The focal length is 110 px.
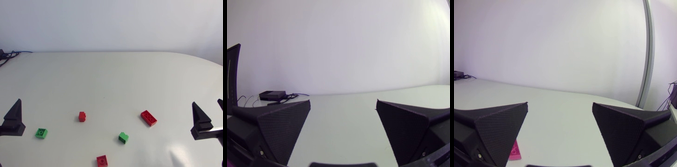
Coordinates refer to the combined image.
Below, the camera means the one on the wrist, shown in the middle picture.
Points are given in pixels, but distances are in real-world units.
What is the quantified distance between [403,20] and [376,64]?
464 mm

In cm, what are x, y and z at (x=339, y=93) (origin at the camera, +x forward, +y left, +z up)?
(81.4, -0.9, -8.1)

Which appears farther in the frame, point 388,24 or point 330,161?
point 388,24

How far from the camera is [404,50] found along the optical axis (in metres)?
0.698

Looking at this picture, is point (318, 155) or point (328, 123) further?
point (328, 123)

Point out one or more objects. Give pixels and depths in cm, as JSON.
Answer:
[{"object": "black box", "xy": [272, 95], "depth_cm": 71.1}]

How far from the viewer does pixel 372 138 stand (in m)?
0.303

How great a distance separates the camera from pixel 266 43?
29.40 inches

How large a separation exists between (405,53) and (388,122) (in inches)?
32.90

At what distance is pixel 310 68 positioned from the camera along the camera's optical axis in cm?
78.0

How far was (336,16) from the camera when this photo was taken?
66.9 centimetres

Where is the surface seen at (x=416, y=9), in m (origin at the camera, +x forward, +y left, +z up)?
(0.586, -0.718, 0.668)

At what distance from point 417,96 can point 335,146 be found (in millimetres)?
595

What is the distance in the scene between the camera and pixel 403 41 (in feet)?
2.232

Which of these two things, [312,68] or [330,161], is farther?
[312,68]

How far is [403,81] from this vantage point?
0.754 metres

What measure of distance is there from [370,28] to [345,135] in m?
0.713

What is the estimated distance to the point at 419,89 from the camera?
2.184 feet
